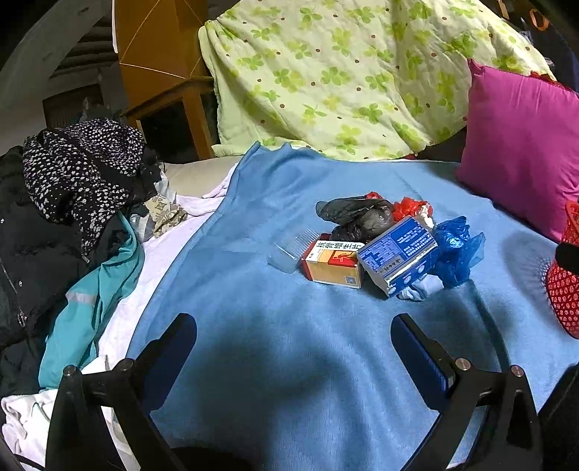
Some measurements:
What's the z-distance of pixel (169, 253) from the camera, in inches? 19.1 in
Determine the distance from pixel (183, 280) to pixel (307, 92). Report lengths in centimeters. 87.8 cm
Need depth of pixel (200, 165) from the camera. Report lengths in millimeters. 826 mm
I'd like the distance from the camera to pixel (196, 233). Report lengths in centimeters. 50.2 cm
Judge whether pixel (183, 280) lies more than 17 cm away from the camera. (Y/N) Y
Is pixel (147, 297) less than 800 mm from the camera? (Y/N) Y
